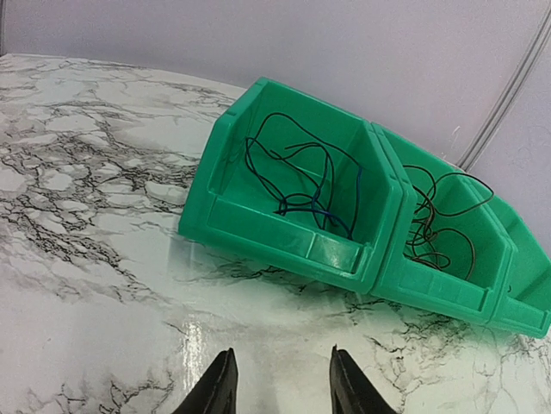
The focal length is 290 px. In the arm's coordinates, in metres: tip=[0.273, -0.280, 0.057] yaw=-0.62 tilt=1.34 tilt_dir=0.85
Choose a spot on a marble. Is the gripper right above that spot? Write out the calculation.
Marble: at (119, 310)
Going straight down, the gripper lands at: (245, 396)
Gap right in the image ≈ -0.073 m
Gap up in the image ≈ 0.032 m
Image right, in the arm's axes = (cos(yaw), sin(yaw)) = (cos(-0.62), sin(-0.62)) = (0.814, -0.581)
Image up, in the arm's axes = (-sin(yaw), cos(yaw)) = (0.581, 0.814)
Move = gap right * image right + gap up * image up = -0.073 * (0.814, -0.581) + 0.032 * (0.581, 0.814) = (-0.041, 0.068) m
New position = tip + move = (0.273, -0.280) + (-0.041, 0.068) = (0.232, -0.212) m
Length of the move = sqrt((-0.041)^2 + 0.068^2) = 0.079 m
Lined up (within 0.02 m)? 0.079 >= 0.02, so no
